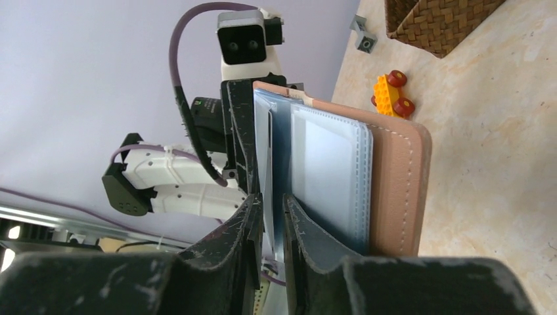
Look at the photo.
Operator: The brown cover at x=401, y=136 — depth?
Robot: 85 mm.
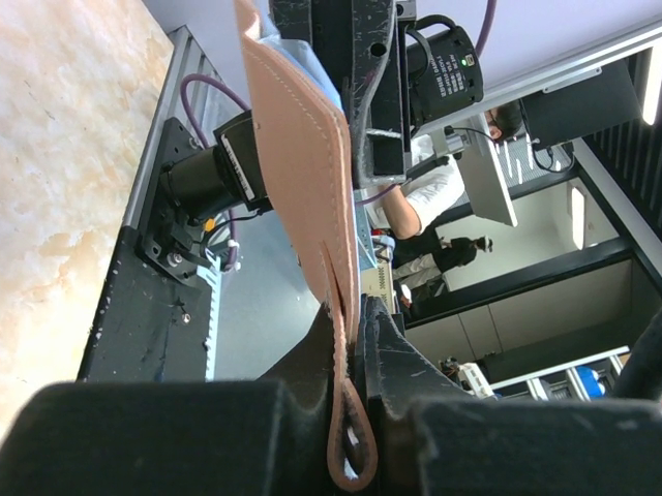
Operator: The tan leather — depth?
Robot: 114 mm.
